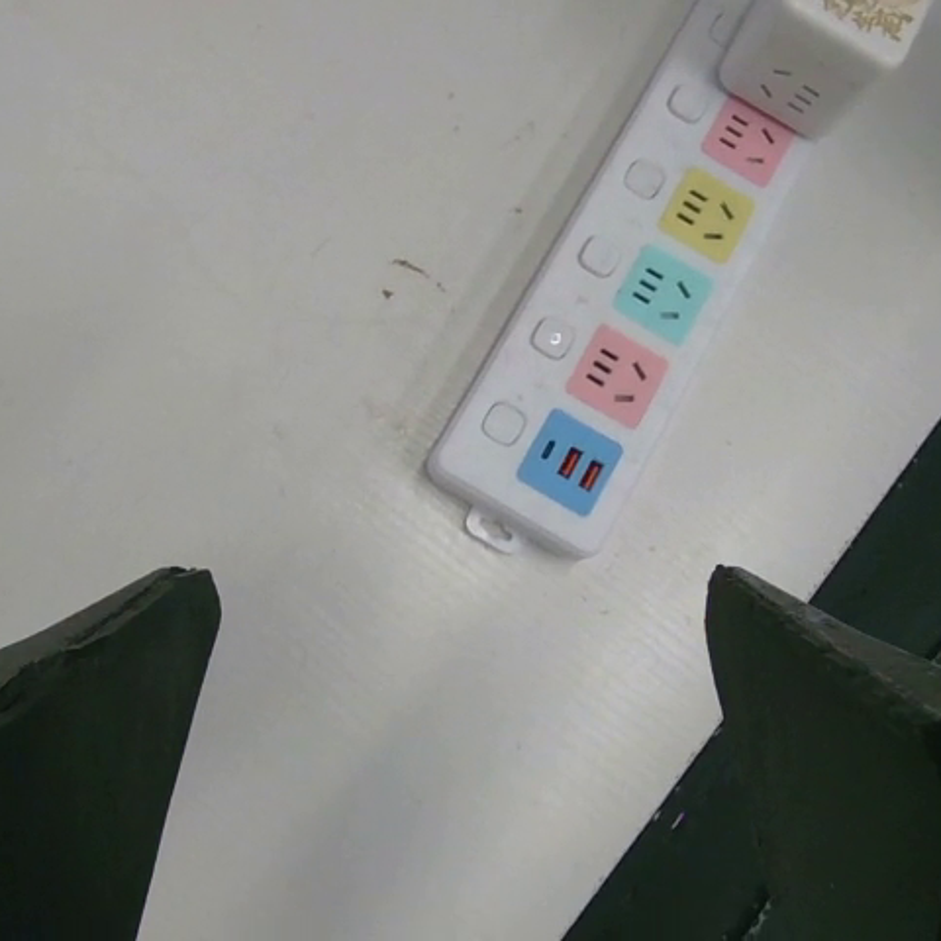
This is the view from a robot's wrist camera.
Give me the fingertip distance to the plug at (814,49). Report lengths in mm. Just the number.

292

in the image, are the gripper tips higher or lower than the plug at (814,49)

lower

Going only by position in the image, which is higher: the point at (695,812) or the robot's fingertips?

the robot's fingertips

